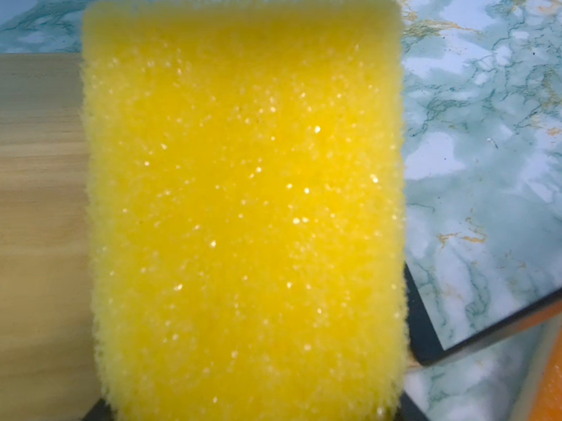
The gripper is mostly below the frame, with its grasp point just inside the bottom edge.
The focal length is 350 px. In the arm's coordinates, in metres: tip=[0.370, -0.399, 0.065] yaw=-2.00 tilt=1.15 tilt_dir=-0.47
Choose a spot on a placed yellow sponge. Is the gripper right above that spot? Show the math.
Placed yellow sponge: at (243, 111)
Spot straight below the gripper: (240, 416)
Offset right in the picture ≈ -0.007 m
Offset up in the picture ≈ 0.031 m
Picture right, in the arm's axes = (cos(yaw), sin(yaw)) = (cos(-2.00), sin(-2.00)) = (-0.416, -0.909)
Picture up, in the arm's axes = (-sin(yaw), cos(yaw)) = (0.909, -0.416)
Move = offset right × picture right + offset up × picture up = -0.007 × (-0.416, -0.909) + 0.031 × (0.909, -0.416) = (0.031, -0.007) m
Goal = tip + move = (0.370, -0.399) + (0.031, -0.007) = (0.401, -0.406) m
Distance to move = √(0.031² + (-0.007)²) = 0.032 m
Lined up (within 0.02 m)? 0.032 ≥ 0.02, so no
